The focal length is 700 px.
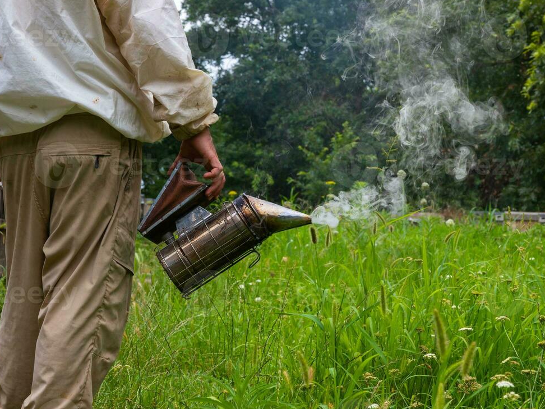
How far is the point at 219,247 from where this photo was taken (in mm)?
2354

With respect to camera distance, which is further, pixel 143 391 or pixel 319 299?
pixel 319 299

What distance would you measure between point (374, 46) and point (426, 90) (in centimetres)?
280

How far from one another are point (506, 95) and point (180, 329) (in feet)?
52.3

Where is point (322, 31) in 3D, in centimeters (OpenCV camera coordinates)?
(147, -507, 2043)

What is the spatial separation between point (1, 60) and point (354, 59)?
1817 cm

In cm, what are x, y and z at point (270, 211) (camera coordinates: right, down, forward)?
(-1, 2, 236)

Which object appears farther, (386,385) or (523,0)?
(523,0)

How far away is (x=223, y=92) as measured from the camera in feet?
66.5

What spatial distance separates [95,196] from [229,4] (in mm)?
20450

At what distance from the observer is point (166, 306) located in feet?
13.2

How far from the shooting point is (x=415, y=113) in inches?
294

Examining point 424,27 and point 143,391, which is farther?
point 424,27

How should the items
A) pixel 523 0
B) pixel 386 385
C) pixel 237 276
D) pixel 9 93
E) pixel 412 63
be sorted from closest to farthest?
pixel 9 93 → pixel 386 385 → pixel 237 276 → pixel 412 63 → pixel 523 0

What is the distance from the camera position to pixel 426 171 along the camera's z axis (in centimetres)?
957

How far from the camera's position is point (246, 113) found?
20.4 meters

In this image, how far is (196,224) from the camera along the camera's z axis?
2.37 m

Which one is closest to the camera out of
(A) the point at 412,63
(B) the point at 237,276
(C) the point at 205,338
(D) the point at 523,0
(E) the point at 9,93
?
(E) the point at 9,93

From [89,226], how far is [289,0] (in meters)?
20.2

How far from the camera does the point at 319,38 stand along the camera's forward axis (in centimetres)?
2065

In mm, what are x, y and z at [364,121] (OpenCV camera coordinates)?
(2300, -2088, 17613)

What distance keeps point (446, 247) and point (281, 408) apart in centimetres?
192

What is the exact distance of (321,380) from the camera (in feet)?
8.40
